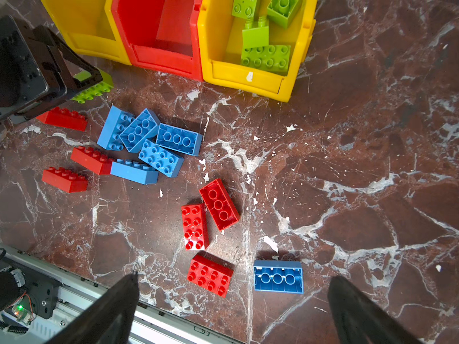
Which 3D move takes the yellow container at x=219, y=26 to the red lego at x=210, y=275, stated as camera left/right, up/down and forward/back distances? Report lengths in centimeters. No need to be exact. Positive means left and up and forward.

2, -32, 4

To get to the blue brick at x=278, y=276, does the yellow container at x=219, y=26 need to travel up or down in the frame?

down

